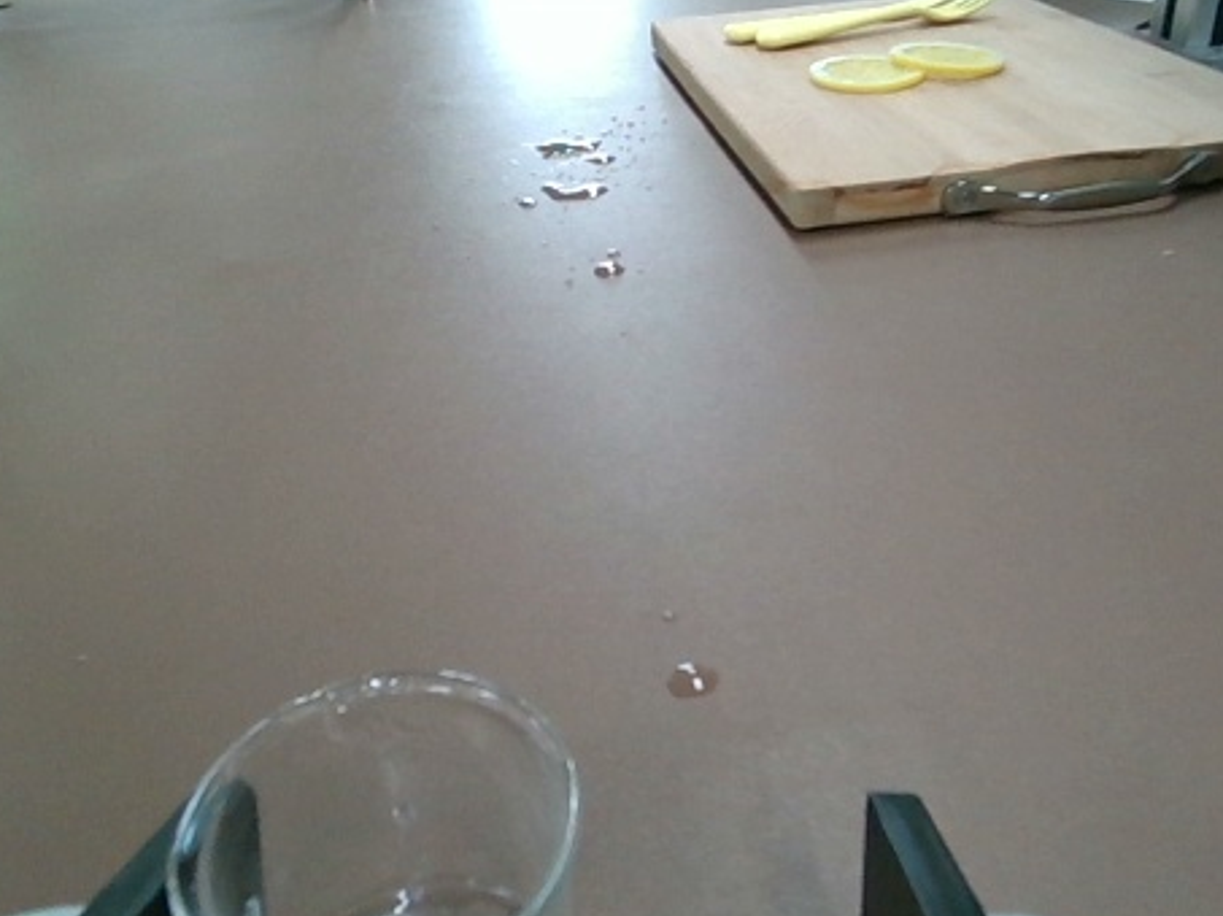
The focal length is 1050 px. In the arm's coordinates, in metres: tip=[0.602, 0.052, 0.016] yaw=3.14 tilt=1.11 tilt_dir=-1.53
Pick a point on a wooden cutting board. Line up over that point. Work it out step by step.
Wooden cutting board: at (1089, 104)
Going straight down, the gripper lands at: (586, 907)
Gap right in the picture ≈ 0.221 m
Gap up in the picture ≈ 0.366 m
Picture right, in the arm's axes = (cos(yaw), sin(yaw)) = (cos(3.14), sin(3.14)) = (-1.000, 0.002)
Picture up, in the arm's axes = (-sin(yaw), cos(yaw)) = (-0.002, -1.000)
Move = gap right * picture right + gap up * picture up = 0.221 * (-1.000, 0.002) + 0.366 * (-0.002, -1.000) = (-0.222, -0.366) m
Target = tip + move = (0.602, 0.052) + (-0.222, -0.366) = (0.380, -0.314) m
Length of the move = sqrt((-0.222)^2 + (-0.366)^2) = 0.428 m
Lined up already (within 0.02 m)? 0.428 >= 0.02, so no
